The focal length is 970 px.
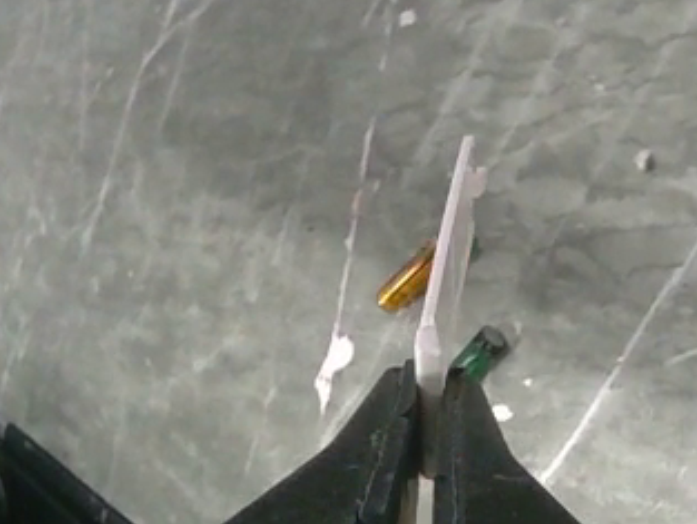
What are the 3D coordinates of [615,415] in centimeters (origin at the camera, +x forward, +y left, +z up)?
(28.1, -8.0, -4.6)

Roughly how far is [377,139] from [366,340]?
0.243ft

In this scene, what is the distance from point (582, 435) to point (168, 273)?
233mm

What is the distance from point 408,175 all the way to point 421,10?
0.06 m

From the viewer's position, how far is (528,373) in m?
0.30

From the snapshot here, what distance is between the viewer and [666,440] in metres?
0.27

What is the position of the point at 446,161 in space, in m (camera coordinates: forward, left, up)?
(0.331, -0.034, 0.034)

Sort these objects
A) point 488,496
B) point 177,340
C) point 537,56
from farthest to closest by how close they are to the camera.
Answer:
point 177,340 → point 537,56 → point 488,496

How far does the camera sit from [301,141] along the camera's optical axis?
15.29 inches

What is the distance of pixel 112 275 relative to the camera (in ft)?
1.63

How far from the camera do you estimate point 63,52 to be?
0.53 metres

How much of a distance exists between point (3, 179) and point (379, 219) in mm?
316

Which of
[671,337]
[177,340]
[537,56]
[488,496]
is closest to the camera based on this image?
[488,496]

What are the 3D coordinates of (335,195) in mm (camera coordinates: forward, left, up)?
(373, 4, 25)

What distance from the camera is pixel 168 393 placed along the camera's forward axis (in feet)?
1.51

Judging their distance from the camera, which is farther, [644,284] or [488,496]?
[644,284]

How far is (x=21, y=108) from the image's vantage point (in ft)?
1.87

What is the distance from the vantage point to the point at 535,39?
0.30 m

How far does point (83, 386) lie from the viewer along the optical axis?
51.9 cm

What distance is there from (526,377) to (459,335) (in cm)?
3.1

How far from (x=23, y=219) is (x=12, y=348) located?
2.96 inches

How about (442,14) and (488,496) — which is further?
(442,14)

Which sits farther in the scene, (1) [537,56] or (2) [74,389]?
(2) [74,389]
